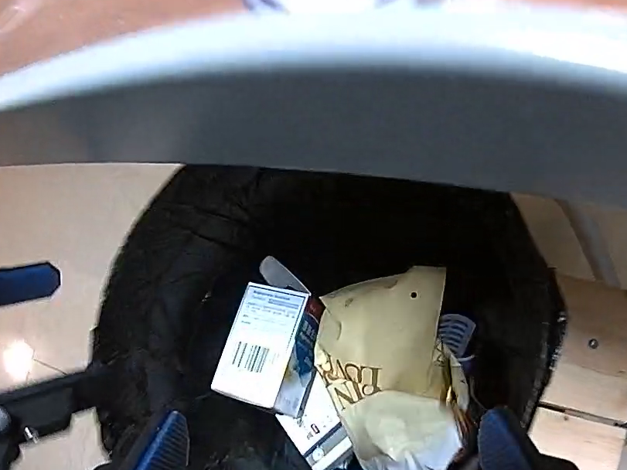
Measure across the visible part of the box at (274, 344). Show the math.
Physical size ≈ 7.9 cm
Opposite edges: (254, 405), (292, 290)
Size in the image = sqrt((292 - 254)^2 + (405 - 290)^2) = 121 px
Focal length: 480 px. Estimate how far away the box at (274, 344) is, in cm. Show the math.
Depth = focal length * physical size / size in the image = 480 * 7.9 / 121 = 31.3 cm
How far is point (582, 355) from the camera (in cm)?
38.0
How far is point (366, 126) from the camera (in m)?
0.091
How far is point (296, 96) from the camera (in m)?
0.087
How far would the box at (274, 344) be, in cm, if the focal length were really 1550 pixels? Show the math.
Depth = focal length * physical size / size in the image = 1550 * 7.9 / 121 = 101.2 cm
